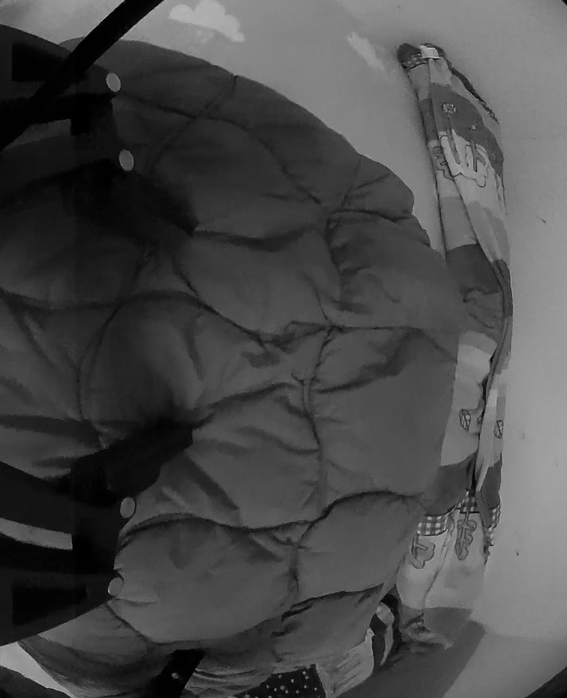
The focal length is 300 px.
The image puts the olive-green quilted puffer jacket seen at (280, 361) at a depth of 12.7 cm.
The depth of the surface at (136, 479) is 7.4 cm.
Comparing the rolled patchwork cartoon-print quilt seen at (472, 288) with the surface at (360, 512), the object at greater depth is the rolled patchwork cartoon-print quilt seen at (472, 288).
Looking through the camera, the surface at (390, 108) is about 41.2 cm away.
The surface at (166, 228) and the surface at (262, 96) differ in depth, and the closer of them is the surface at (166, 228).
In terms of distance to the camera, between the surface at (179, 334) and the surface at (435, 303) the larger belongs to the surface at (435, 303).
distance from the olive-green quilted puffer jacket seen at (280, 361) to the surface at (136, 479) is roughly 7.5 cm
